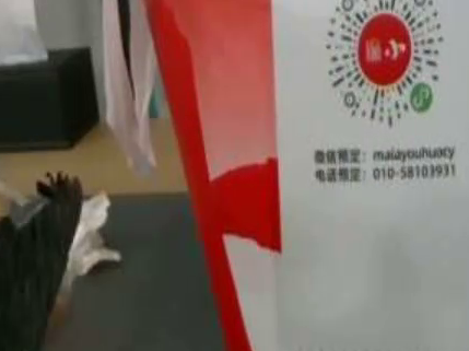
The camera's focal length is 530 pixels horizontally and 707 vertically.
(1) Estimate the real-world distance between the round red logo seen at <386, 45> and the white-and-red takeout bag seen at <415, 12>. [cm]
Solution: Looks like 1.5 centimeters.
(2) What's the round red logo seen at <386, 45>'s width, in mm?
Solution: Somewhere near 21 millimeters.
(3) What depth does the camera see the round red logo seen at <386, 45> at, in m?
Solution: Approximately 0.214 meters.
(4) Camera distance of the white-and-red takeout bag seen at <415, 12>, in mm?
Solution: Close to 210 millimeters.
